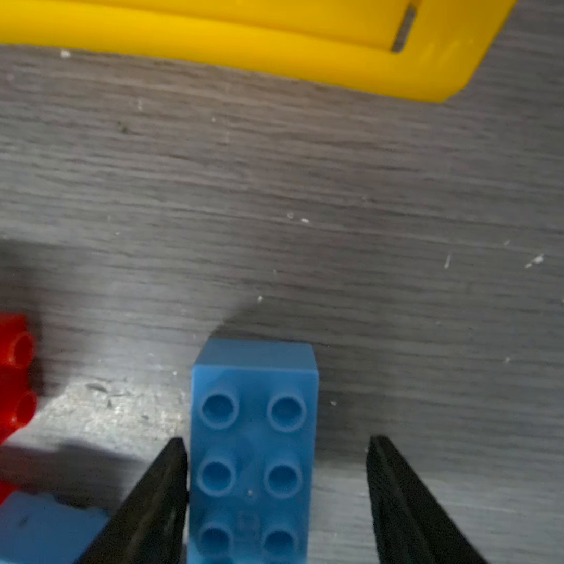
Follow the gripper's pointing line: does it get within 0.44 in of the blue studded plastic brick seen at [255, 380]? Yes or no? No.
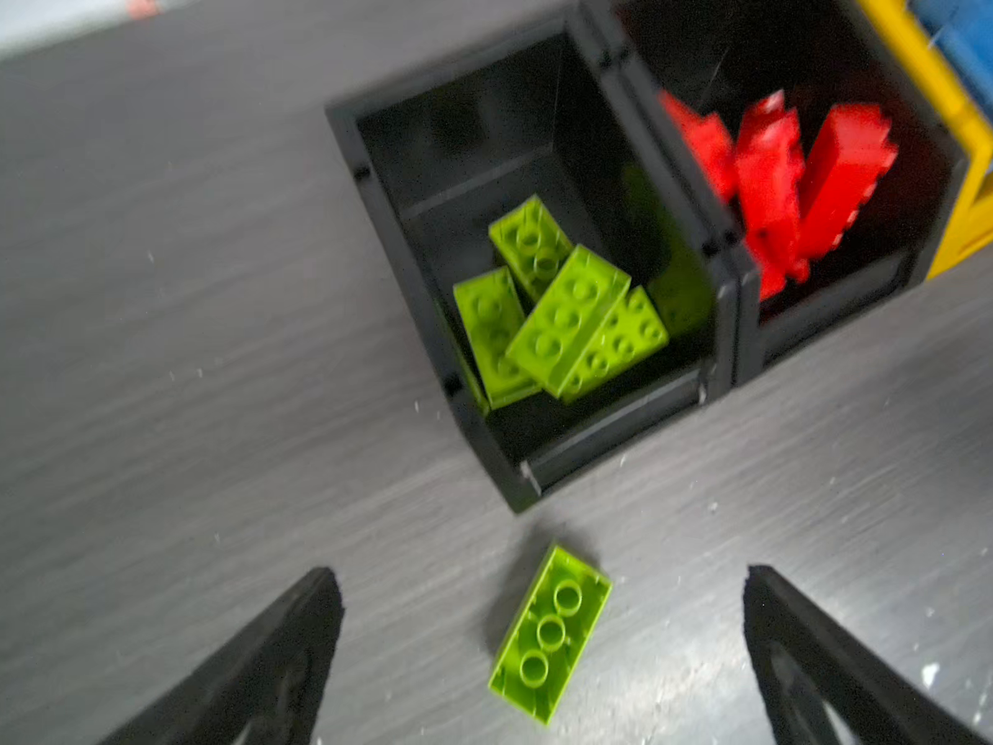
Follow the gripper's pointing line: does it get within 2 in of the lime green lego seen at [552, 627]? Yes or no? No.
